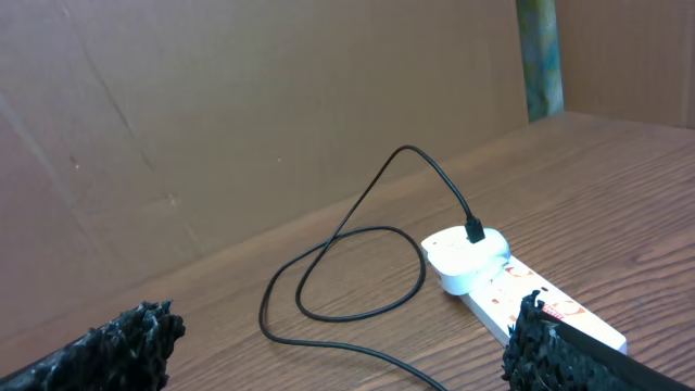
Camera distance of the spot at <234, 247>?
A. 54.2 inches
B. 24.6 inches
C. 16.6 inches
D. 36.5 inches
B
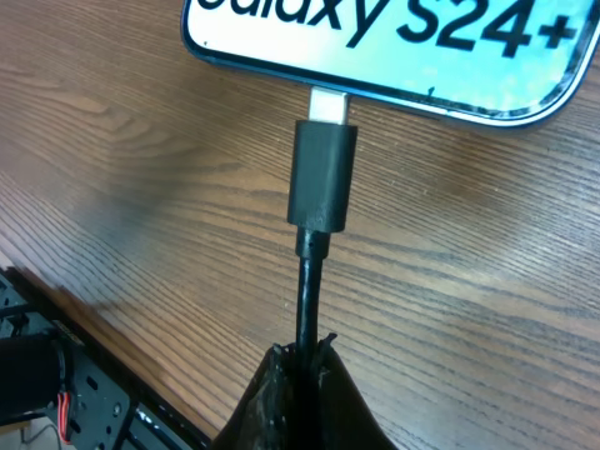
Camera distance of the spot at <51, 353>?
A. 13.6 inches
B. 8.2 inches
A
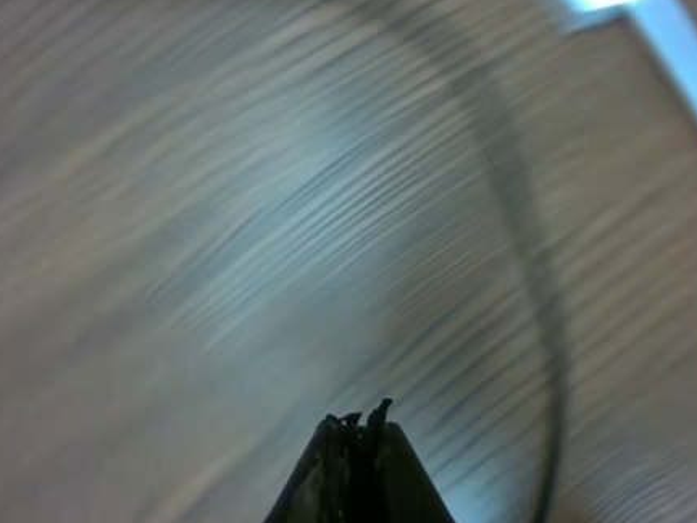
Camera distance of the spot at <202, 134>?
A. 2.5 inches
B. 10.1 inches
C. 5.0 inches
B
